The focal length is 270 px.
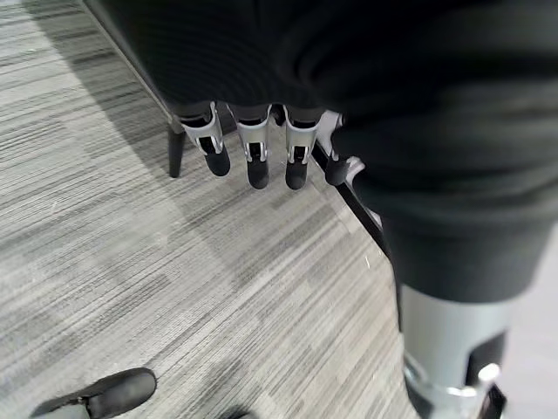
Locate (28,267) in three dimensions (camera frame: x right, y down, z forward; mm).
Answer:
(-452, 75, 477)

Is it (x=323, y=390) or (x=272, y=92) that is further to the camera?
(x=323, y=390)

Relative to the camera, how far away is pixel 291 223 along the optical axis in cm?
75.1

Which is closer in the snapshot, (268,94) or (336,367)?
(268,94)

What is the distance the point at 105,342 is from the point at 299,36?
1.977 feet

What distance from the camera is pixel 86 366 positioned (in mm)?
472

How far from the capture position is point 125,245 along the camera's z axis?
556 mm

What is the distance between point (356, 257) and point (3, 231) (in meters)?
0.790

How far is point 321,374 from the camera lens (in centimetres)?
65.3

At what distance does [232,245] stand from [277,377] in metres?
0.313

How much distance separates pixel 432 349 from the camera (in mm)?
86

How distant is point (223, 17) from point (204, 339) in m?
0.601

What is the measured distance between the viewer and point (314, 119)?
4.92 inches

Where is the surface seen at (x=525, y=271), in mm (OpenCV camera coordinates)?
(59, 12, 67)

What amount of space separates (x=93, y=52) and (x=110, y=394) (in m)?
0.744

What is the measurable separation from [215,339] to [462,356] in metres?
0.571

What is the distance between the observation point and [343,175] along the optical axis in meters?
0.156

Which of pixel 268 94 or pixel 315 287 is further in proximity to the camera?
pixel 315 287

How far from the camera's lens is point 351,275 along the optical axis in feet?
2.581

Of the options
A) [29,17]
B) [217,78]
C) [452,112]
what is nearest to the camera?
[452,112]

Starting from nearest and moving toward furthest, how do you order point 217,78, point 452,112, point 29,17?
point 452,112 → point 217,78 → point 29,17

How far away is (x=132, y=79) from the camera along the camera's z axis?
2.223 ft

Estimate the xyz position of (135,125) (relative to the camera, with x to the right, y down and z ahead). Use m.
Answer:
(-0.353, -0.234, 0.644)
